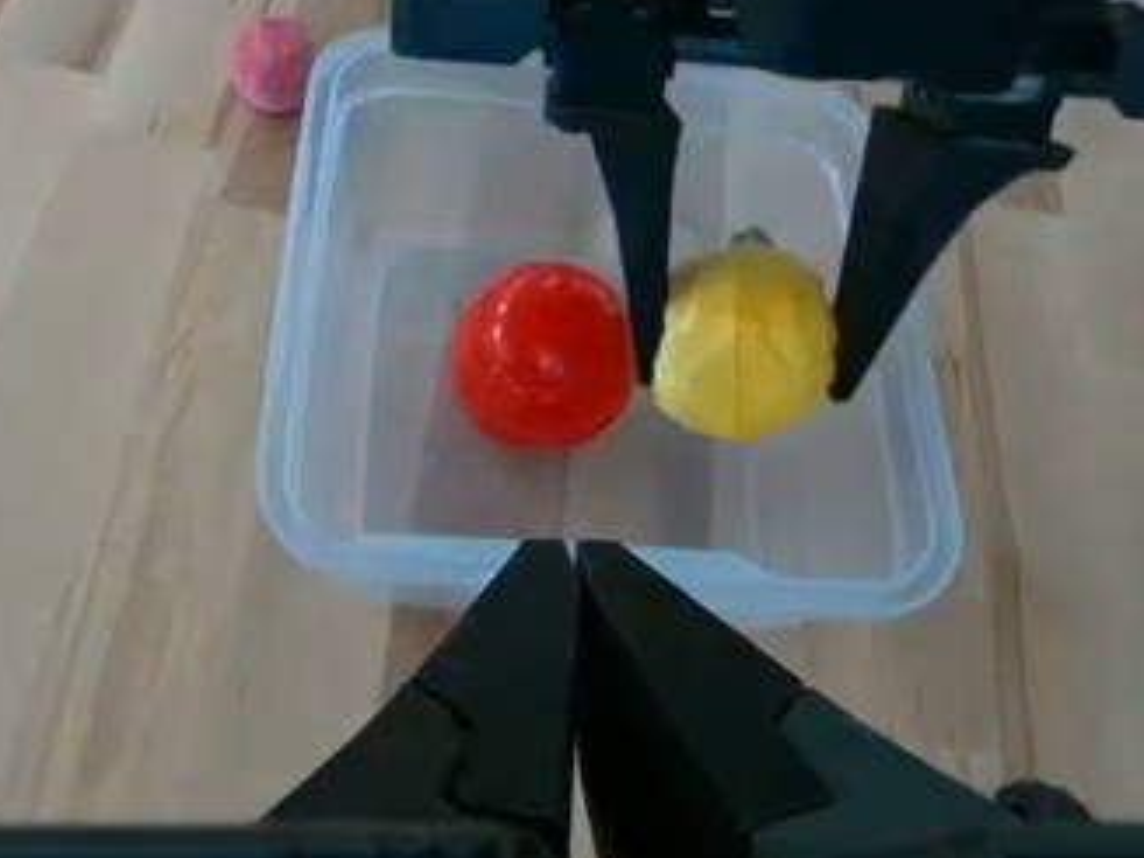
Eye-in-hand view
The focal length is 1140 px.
> If the red fruit at (547, 355) were turned to face toward the yellow fruit at (750, 341), which way would it face in the image, right or left?
Right.
> In a horizontally mirrored copy of this shot, the red fruit at (547, 355) sits on which side of the yellow fruit at (750, 341), right or left?
Right.
